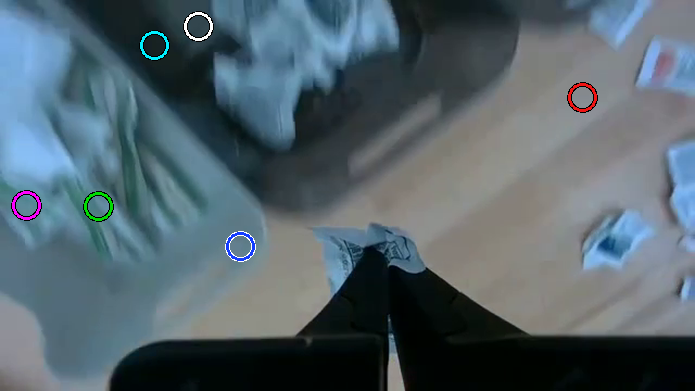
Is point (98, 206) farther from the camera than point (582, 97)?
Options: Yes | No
No

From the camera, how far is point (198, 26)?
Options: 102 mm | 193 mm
193 mm

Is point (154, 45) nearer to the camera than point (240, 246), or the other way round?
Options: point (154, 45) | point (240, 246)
point (154, 45)

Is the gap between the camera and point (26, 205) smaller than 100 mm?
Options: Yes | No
No

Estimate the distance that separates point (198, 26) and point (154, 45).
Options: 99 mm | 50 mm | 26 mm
26 mm

